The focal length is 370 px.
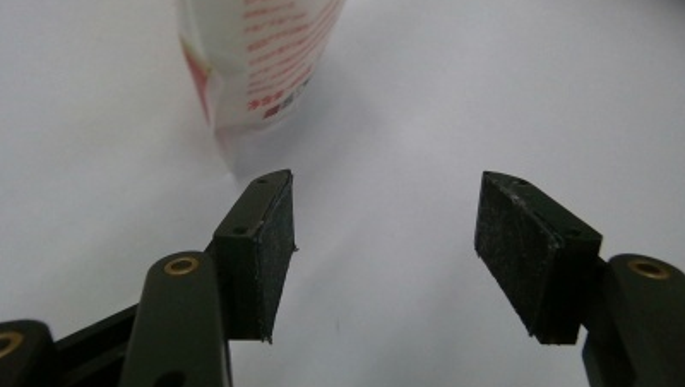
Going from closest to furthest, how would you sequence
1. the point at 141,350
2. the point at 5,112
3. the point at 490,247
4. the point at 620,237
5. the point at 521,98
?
the point at 141,350
the point at 490,247
the point at 5,112
the point at 620,237
the point at 521,98

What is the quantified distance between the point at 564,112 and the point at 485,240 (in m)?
0.18

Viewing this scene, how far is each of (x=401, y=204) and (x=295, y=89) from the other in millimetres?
77

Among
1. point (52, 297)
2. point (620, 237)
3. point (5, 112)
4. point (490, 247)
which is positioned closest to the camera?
point (490, 247)

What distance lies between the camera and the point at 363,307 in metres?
0.17

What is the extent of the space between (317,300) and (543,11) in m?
0.27

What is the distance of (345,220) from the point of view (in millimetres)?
180

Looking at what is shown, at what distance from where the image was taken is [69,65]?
0.18 m

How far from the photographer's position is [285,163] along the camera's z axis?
0.19 metres

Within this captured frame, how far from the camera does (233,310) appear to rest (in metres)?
0.08

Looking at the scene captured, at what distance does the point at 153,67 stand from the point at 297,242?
11.8 cm

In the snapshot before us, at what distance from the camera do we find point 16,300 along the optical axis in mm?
143

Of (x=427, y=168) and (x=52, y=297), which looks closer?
(x=52, y=297)

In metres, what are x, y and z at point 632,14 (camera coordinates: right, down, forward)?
(0.235, -0.145, 0.294)

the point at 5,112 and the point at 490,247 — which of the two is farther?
the point at 5,112

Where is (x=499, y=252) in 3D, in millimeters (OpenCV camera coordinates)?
(39, 15, 93)

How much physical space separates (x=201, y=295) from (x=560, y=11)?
0.33m

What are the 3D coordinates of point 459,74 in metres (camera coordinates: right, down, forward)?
(0.074, -0.075, 0.233)

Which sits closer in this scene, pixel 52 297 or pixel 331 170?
pixel 52 297

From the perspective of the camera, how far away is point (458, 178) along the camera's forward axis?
203 millimetres

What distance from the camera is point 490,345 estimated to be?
0.17m

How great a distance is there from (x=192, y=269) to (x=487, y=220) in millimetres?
75

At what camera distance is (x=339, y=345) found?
15.8cm
